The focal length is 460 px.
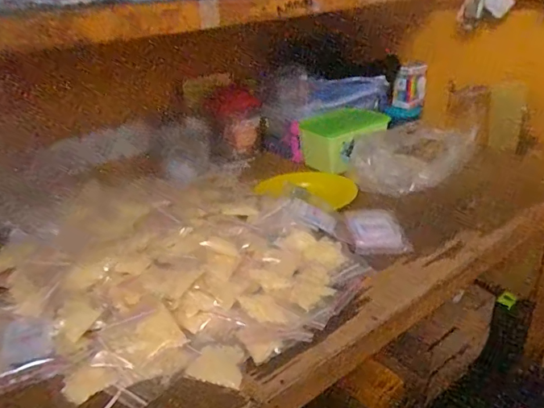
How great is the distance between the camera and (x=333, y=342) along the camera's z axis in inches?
22.51

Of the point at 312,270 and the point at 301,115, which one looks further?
the point at 301,115

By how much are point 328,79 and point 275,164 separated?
0.262 meters

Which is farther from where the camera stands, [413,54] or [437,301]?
[413,54]

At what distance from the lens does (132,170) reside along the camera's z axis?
1.091m

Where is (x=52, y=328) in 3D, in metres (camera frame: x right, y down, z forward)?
(-0.278, 0.158, 0.585)

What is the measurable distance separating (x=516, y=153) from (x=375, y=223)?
1.593ft

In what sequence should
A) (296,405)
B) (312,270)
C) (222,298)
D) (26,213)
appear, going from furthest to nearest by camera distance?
(26,213)
(312,270)
(222,298)
(296,405)

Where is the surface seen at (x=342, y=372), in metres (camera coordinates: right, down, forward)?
(0.091, 0.215, 0.584)

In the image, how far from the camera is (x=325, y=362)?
0.557m

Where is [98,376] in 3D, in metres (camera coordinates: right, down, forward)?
(-0.197, 0.197, 0.526)

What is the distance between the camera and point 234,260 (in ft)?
2.179

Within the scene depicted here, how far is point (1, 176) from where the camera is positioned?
709 mm

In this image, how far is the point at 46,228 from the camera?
0.935 m

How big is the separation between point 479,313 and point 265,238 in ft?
2.322

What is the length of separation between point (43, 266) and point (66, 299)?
10.6 cm

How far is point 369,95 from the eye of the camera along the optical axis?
3.928 feet

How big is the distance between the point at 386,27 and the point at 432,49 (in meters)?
0.142

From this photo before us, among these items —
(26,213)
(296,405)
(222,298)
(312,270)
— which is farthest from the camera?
(26,213)

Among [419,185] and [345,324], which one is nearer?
[345,324]

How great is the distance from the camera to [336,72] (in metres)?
1.180

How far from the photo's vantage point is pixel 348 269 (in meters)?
0.709

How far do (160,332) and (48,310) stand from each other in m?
0.160
